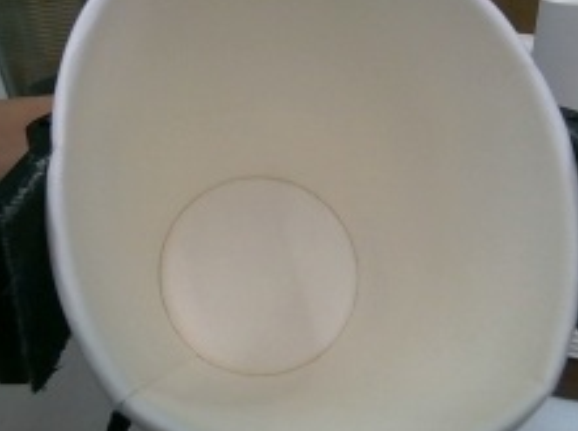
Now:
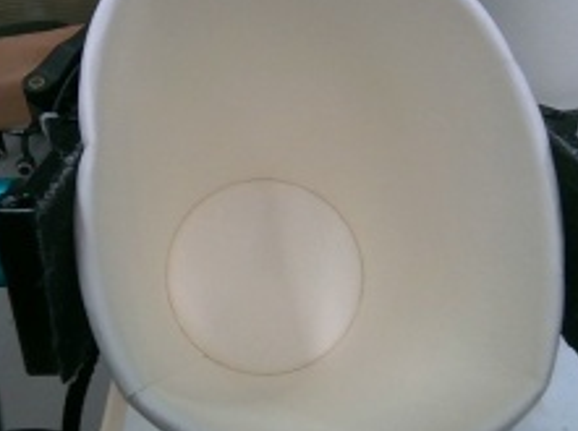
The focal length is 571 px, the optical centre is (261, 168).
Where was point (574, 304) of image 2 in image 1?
on the gripper
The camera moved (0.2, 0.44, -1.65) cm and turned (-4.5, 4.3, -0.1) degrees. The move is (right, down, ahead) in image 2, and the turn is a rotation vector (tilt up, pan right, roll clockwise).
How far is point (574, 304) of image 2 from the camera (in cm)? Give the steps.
Same point in image 1: it moves with the camera, so can't triangulate
Depth by eye: about 8.9 cm
